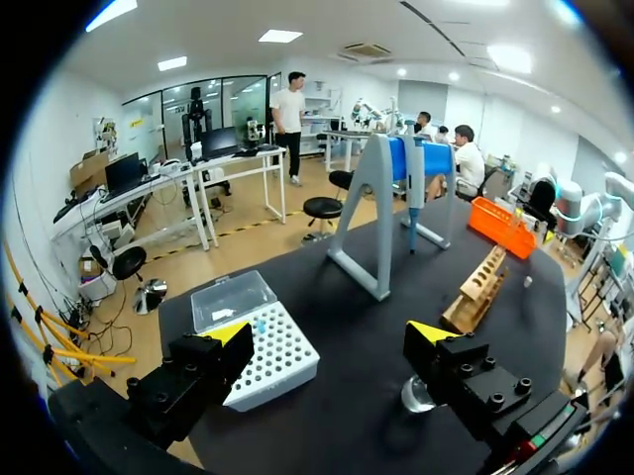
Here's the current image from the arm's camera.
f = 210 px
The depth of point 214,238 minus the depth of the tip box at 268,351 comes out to one hundred forty-seven centimetres.
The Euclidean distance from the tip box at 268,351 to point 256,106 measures six hundred four centimetres.
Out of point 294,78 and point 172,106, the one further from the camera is point 172,106.
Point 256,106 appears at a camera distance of four hundred forty-five centimetres.
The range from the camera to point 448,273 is forty-four centimetres.
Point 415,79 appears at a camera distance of four hundred nine centimetres.
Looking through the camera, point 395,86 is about four hundred eighty-two centimetres away.
